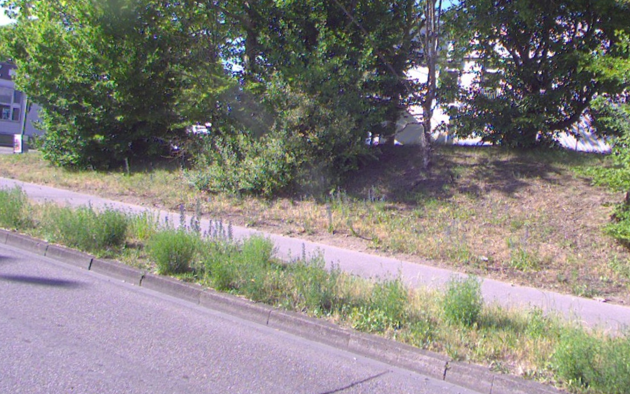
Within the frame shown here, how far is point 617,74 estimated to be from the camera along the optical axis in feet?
35.9

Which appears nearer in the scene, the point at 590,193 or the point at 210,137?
the point at 590,193

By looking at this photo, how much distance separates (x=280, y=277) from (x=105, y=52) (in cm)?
1149

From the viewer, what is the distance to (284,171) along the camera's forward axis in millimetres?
14013

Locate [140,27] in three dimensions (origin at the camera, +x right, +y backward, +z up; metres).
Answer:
(-4.98, -18.49, 4.71)

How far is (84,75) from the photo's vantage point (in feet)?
57.6

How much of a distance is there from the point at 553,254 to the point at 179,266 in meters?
6.00

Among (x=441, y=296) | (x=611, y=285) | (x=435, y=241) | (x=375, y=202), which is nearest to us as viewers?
(x=441, y=296)

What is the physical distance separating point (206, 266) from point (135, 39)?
12236mm

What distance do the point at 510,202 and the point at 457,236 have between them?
71.8 inches

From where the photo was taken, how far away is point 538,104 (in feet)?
49.3

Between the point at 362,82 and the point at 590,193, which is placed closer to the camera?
the point at 590,193

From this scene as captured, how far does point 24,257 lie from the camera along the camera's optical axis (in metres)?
8.63

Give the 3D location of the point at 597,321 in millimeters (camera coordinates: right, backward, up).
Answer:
(3326, -6980, -1415)

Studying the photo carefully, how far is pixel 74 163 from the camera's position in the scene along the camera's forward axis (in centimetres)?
1798

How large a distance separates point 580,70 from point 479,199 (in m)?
3.17

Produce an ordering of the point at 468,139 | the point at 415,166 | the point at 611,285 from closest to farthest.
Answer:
the point at 611,285 → the point at 415,166 → the point at 468,139

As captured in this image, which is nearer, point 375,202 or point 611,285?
point 611,285

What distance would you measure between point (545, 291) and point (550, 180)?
471 cm

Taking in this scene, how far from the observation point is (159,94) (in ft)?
56.6

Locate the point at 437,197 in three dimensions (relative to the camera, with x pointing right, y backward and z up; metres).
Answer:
(2.60, -12.84, -0.01)

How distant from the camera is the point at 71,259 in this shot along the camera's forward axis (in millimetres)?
8448

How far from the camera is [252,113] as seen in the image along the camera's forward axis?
1441 centimetres
